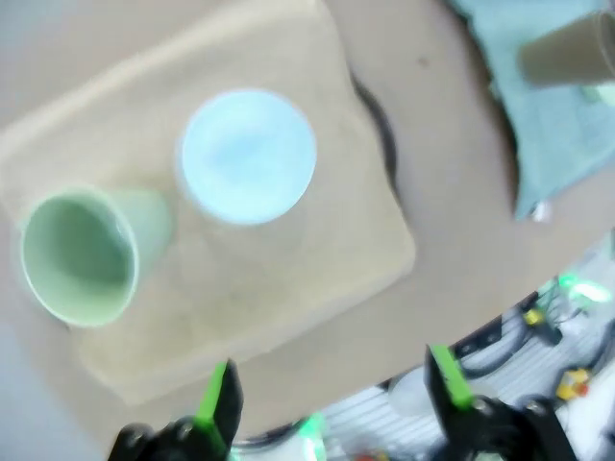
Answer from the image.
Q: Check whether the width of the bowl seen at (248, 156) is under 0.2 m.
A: yes
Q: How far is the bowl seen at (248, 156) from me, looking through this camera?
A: 28.6 cm
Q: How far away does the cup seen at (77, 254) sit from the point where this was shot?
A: 23.2 cm
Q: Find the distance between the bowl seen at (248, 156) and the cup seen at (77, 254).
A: 16.3 cm
